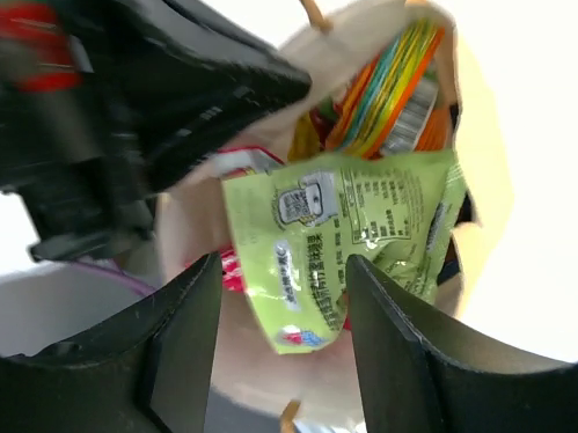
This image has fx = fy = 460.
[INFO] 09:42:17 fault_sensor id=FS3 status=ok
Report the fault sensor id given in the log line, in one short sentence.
The fault sensor id is FS3.
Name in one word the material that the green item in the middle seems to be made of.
Plastic
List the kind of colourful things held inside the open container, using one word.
Packets
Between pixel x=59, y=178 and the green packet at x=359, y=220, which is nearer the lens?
That's pixel x=59, y=178.
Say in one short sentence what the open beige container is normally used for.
It is normally used for holding or carrying things.
